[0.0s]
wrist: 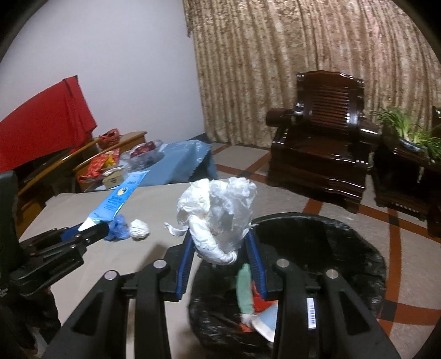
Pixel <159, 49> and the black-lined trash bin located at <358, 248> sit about 2.7 metres from each other.
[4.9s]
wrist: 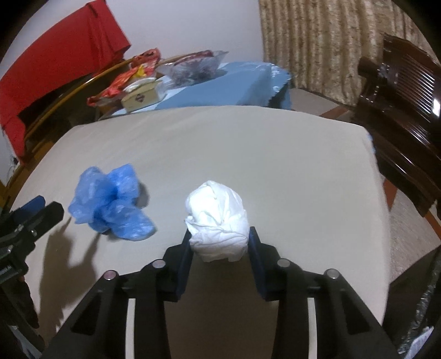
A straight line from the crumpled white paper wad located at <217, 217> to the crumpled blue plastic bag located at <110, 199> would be 0.1 metres long.
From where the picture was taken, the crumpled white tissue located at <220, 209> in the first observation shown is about 0.1 metres away.
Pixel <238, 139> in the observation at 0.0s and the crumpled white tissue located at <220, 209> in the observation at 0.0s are 2.4 metres apart.
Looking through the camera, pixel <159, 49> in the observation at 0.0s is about 1.6 metres away.
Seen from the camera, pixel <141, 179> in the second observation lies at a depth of 0.2 metres.
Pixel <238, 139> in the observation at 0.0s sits 2.4 metres from the camera.
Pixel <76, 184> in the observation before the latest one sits 1.2 metres from the camera.
